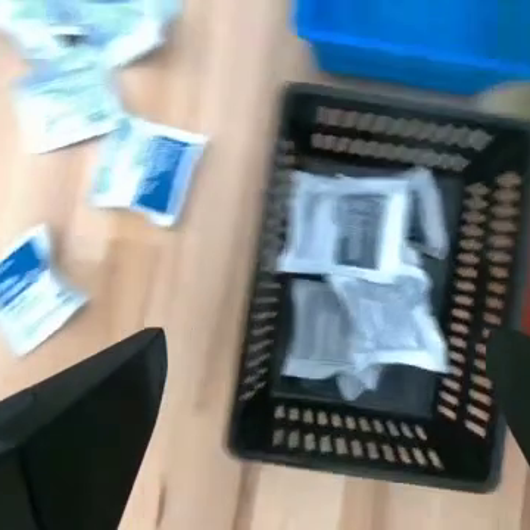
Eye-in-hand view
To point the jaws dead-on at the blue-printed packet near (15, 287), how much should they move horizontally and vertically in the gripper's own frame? left 0.149 m / down 0.035 m
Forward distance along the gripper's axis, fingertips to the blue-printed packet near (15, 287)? 0.125 m
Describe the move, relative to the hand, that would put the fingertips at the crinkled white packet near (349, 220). right 0.018 m / up 0.000 m / forward 0.124 m
